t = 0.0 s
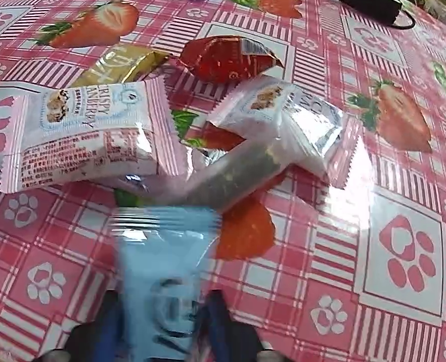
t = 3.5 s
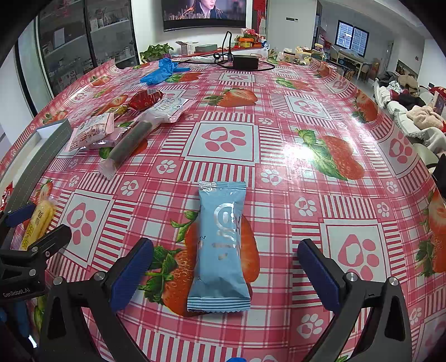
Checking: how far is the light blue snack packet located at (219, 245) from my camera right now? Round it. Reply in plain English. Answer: About 10 cm from the camera.
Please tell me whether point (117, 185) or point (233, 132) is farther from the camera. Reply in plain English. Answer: The more distant is point (233, 132).
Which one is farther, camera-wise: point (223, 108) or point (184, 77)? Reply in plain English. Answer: I think point (184, 77).
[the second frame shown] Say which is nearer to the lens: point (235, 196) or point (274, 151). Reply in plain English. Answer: I'd say point (235, 196).
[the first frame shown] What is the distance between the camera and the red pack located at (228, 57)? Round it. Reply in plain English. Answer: Maybe 17 cm.
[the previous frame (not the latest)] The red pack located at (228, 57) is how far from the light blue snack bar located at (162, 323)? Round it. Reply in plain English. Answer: approx 15 cm
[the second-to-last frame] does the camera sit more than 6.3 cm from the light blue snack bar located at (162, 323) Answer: Yep.
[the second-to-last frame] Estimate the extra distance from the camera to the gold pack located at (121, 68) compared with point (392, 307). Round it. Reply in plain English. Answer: The gold pack located at (121, 68) is farther by 4 cm.
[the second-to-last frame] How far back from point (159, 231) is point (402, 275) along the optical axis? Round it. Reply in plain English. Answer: Depth difference is 3 cm.
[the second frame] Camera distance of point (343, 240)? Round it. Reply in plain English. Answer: It's roughly 11 cm from the lens.
